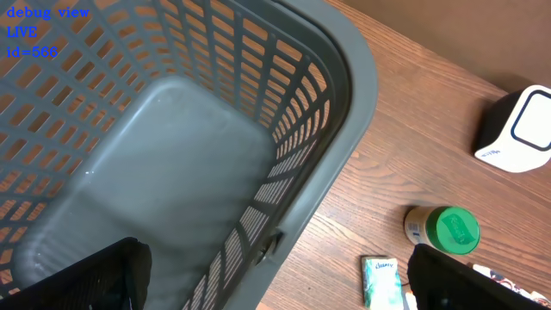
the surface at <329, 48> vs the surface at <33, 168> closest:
the surface at <329, 48>
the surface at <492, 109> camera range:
0.50 metres
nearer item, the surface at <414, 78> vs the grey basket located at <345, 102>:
the grey basket located at <345, 102>
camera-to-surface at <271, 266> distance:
0.17 metres
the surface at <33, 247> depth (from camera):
0.37 metres
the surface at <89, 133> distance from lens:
0.37 metres
